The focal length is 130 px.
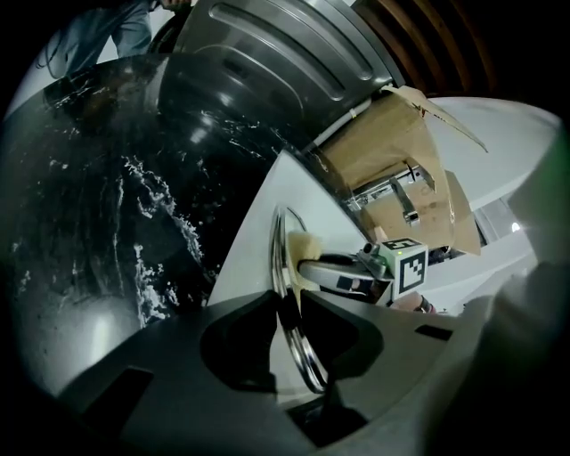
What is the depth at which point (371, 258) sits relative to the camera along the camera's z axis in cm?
18.5

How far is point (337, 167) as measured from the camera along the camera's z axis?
342 mm

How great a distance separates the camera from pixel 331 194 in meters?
0.249

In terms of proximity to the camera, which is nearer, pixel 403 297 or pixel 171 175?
pixel 171 175

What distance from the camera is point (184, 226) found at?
6.0 cm

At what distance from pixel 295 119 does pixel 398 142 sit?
10.95 inches

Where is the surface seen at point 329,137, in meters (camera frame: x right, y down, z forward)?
(0.141, -0.287, 0.375)

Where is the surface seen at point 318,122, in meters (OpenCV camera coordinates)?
(0.095, -0.308, 0.332)

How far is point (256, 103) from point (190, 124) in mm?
150

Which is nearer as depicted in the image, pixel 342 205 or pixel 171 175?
pixel 171 175

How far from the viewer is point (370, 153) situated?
0.271m

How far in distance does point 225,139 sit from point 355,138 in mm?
351

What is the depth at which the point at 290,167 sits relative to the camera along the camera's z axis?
0.745ft

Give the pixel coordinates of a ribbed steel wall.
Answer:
[267, 61]

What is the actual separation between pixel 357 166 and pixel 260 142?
0.915 feet

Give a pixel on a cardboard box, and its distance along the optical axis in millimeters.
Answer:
(391,151), 236 millimeters

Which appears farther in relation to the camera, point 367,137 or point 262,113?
point 367,137

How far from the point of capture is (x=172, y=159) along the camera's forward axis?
0.064m

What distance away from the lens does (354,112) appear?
29.6cm
